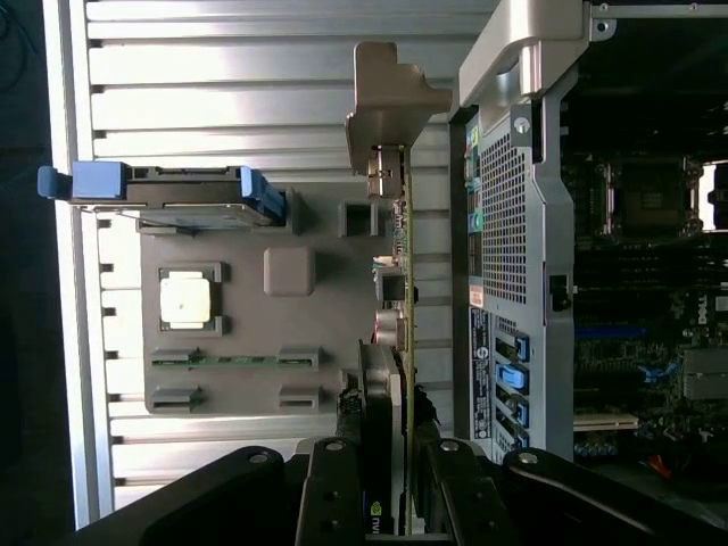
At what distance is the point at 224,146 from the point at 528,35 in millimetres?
269

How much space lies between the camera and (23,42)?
1.272 meters

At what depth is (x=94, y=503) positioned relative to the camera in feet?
1.361

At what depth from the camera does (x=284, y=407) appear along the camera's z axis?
0.386 meters

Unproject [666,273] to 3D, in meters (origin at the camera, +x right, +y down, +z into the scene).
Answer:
(0.272, -0.004, 0.398)

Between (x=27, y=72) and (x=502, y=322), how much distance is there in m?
1.547

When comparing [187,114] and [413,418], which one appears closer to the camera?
[413,418]

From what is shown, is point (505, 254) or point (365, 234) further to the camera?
point (365, 234)

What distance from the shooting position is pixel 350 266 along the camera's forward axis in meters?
0.406

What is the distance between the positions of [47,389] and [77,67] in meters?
1.232

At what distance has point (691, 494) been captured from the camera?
0.355 m

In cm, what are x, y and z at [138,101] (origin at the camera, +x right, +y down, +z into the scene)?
(-20.3, -15.9, 40.0)

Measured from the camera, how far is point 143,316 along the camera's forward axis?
0.400 metres

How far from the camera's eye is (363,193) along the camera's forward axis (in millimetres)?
403

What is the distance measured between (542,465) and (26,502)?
1.699 meters

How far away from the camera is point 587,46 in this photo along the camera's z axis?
0.242 meters

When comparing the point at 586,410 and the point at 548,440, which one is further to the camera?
the point at 586,410

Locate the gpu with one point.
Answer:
(400,273)
